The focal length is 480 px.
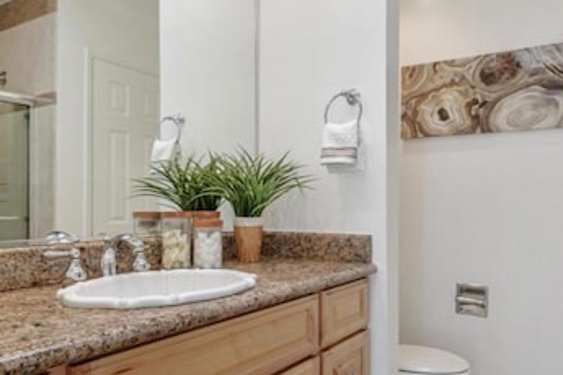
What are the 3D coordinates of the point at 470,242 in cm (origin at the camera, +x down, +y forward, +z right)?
(27, 232, 95)

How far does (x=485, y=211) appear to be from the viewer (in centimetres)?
229

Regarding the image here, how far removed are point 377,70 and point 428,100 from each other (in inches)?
34.5

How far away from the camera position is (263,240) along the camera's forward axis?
6.29ft

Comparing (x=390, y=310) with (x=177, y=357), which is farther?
(x=390, y=310)

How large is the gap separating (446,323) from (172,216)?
1530 millimetres

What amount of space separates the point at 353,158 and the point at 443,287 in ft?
3.70

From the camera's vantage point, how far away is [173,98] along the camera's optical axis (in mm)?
1813

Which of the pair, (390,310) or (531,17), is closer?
(390,310)

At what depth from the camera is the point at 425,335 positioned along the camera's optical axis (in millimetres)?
2420

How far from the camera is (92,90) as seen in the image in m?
1.55

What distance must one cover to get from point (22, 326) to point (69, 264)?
0.53 metres

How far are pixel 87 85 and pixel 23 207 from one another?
0.42m

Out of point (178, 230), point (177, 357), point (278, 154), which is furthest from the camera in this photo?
point (278, 154)

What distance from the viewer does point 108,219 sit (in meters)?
1.56

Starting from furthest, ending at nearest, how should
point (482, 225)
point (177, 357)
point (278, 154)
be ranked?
1. point (482, 225)
2. point (278, 154)
3. point (177, 357)

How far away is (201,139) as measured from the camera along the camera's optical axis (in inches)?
73.5

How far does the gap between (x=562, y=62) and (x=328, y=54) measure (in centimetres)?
112

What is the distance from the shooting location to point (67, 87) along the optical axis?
4.84ft

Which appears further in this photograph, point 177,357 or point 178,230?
point 178,230

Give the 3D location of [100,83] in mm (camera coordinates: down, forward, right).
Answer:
(-319, 1578, -556)

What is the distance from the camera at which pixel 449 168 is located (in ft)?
7.86

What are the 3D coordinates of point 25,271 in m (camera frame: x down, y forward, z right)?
(0.22, 1.27, -0.64)
